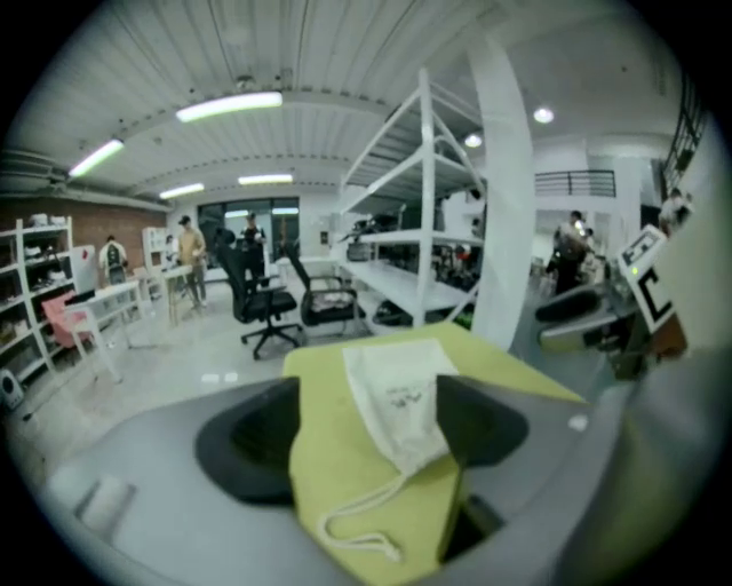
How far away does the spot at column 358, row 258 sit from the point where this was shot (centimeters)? Approximately 557.5 centimeters.
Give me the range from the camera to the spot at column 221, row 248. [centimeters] About 111.8 centimeters from the camera.
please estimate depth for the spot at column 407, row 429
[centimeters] I'd say 23.8 centimeters.
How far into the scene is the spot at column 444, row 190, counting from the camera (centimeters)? It's roughly 124.6 centimeters from the lens.
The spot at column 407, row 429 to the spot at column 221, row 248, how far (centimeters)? It comes to 162.9 centimeters.
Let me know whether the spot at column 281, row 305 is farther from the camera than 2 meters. no
